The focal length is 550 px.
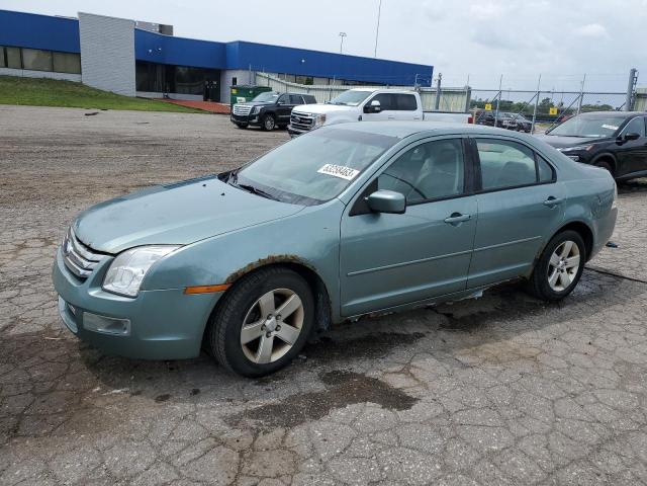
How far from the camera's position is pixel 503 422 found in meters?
3.16

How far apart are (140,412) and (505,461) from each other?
1.98 metres

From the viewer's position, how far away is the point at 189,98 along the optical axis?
53656 mm

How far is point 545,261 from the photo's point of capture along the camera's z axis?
192 inches

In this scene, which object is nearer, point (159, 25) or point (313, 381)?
point (313, 381)

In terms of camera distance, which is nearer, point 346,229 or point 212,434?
point 212,434

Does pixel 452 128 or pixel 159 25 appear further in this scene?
pixel 159 25

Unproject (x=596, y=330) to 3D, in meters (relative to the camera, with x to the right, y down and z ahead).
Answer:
(2.26, 0.72, 4.57)

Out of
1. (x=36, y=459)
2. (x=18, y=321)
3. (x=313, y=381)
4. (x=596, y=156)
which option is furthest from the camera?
(x=596, y=156)

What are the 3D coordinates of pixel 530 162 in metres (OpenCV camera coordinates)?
(1.78, -0.69, 4.77)

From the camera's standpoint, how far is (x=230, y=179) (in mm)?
4438

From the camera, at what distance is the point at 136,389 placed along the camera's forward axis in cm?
333

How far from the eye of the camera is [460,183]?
4.25 metres

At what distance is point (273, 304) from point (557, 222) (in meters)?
2.77

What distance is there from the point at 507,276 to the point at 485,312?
39 cm

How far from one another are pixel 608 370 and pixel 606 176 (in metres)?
2.26

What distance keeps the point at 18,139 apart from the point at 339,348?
1503 cm

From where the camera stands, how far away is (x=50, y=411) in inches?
120

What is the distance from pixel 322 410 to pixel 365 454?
45 centimetres

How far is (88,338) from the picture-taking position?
3217 millimetres

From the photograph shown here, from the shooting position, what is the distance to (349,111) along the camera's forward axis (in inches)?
679

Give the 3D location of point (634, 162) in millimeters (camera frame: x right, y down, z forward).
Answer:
(6424, -1661, 11438)

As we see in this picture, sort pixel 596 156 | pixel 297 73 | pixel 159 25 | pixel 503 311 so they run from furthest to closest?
pixel 159 25 → pixel 297 73 → pixel 596 156 → pixel 503 311
